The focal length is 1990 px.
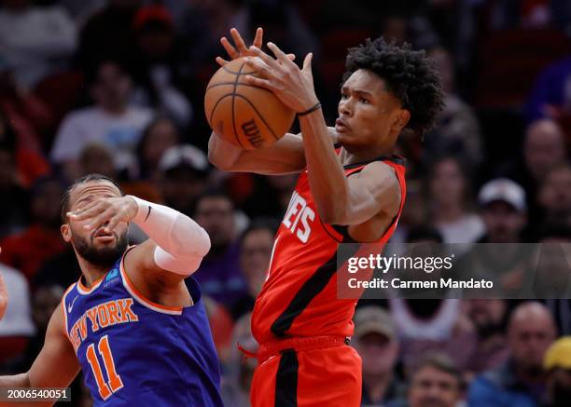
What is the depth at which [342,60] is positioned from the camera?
2085 cm

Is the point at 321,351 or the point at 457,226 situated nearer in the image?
the point at 321,351

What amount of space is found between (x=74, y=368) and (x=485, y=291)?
5510 millimetres

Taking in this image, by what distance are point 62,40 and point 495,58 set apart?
4464 mm

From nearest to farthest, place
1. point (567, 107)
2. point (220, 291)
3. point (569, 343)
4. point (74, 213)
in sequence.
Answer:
point (74, 213) < point (569, 343) < point (220, 291) < point (567, 107)

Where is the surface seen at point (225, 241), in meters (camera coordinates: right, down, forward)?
(-0.49, 0.31, 16.22)

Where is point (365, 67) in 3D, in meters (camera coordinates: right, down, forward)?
(0.37, -0.63, 9.26)

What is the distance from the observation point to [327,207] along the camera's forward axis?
27.5 ft

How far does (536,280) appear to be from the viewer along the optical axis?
578 inches

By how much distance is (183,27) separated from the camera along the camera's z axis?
844 inches

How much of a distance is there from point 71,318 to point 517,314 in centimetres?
547

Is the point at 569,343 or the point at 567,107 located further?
the point at 567,107

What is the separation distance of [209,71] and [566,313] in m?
6.99

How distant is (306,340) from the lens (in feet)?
30.1

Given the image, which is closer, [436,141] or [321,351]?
[321,351]

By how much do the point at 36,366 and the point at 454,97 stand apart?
10.2 meters

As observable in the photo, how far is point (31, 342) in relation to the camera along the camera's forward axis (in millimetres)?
14467

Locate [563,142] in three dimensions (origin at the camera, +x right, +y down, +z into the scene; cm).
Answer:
(251, -55, 1805)

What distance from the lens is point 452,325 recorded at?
15069 millimetres

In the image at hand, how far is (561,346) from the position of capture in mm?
13477

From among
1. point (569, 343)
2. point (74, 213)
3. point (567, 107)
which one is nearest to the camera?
point (74, 213)

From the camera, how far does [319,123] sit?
8.31 meters

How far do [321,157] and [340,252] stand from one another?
949 mm
